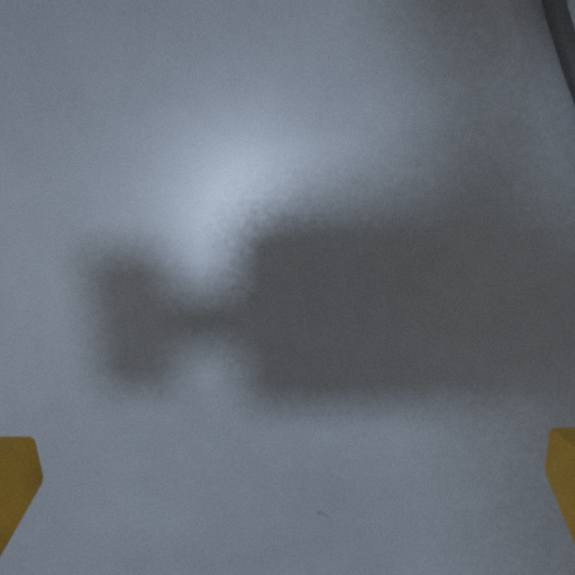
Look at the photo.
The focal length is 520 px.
In the wrist-mounted camera's picture, how far above or below the tool's aim does the spot at (216,229) appear, in millimeters?
36 millimetres up
How far should you strafe to line up with the spot at (365,150), in millimeters?
16 millimetres to the right
Is the target, the spot at (216,229), left or right of where the fingers are?
left
tcp to the spot at (299,136) along the approach axis, how far
Give it in millimeters.
45 millimetres
how far do I still have to push forward to be even with the spot at (216,229)
Give it in millimeters.
45 millimetres
Give the depth of the spot at (365,150) relative to the camera. Give it in millimeters.
130 millimetres
